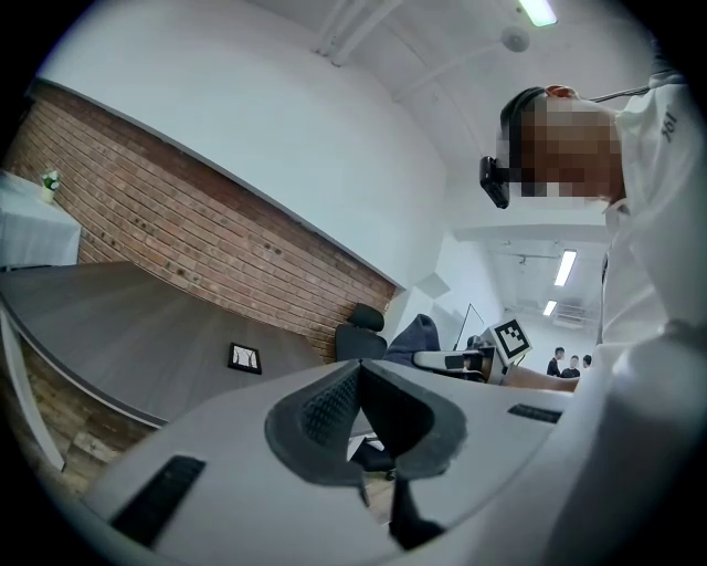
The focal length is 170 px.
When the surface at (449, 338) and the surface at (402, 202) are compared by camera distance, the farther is the surface at (449, 338).
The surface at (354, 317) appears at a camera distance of 1.2 metres.
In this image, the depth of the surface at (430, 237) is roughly 1.5 metres.
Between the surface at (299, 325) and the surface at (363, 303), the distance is 0.6 metres.
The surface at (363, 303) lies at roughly 1.4 metres from the camera.
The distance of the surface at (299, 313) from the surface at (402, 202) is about 1.2 metres.
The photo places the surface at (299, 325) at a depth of 1.1 metres.
